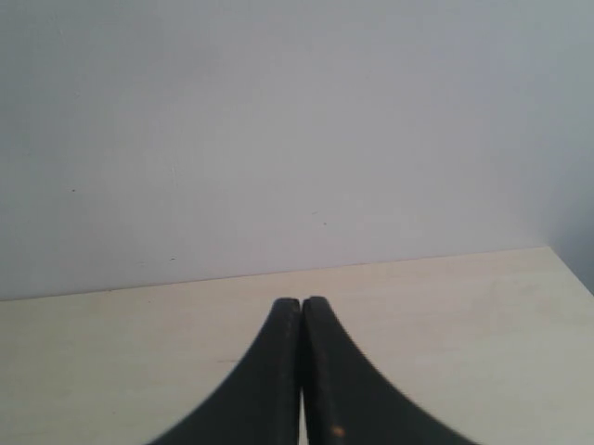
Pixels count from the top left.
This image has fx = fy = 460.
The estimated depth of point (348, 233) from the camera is 65.6 centimeters.
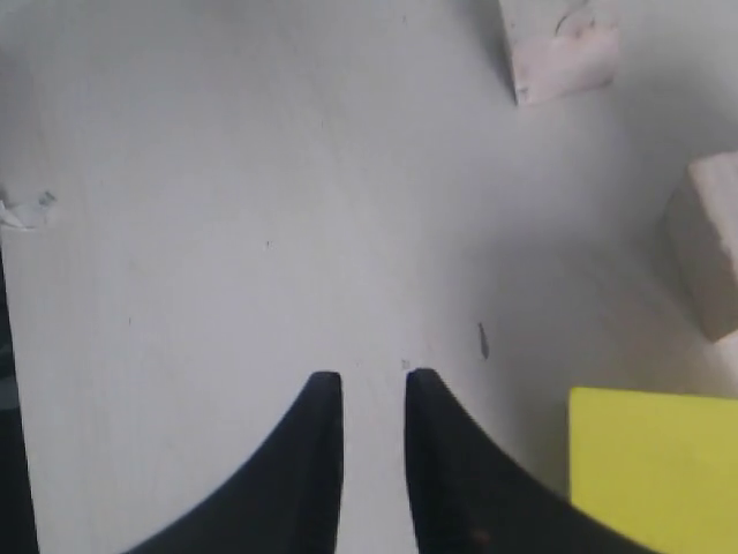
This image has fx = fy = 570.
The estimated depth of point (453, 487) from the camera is 7.4 centimeters.
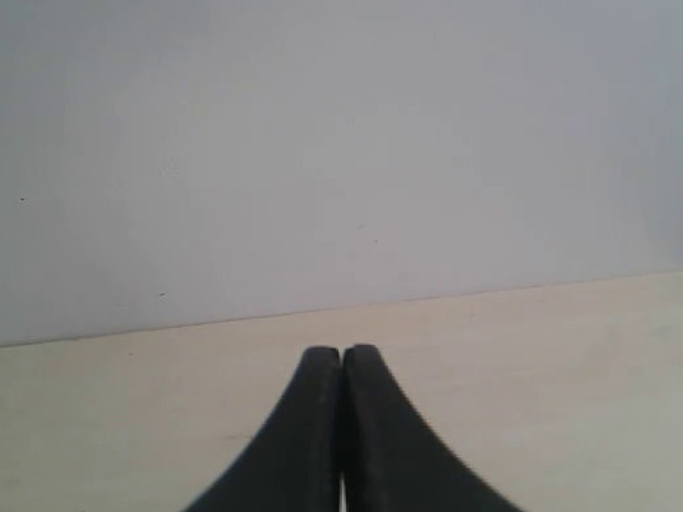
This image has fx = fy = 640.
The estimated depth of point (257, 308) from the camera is 68.0 centimeters.
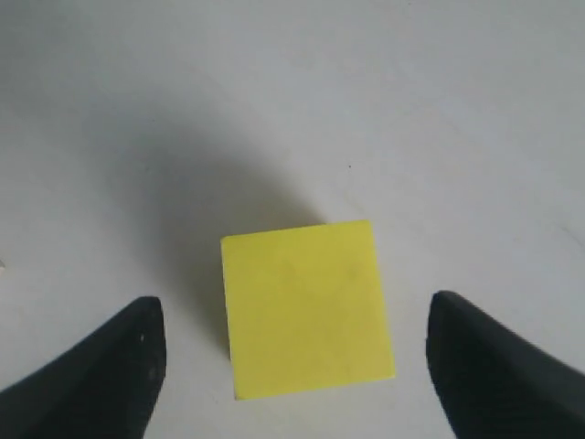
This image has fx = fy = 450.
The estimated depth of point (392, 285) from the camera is 23.7 centimeters.
